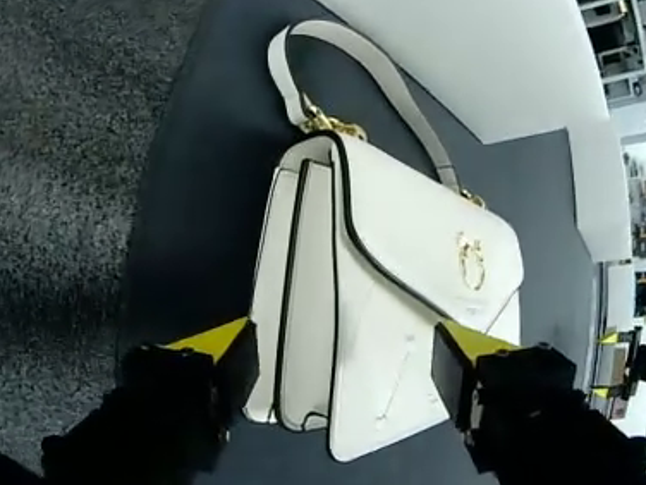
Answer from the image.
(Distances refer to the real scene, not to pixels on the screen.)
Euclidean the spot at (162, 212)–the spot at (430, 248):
0.122 m
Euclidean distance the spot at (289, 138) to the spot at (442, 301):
0.116 m
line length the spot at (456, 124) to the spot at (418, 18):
0.138 m
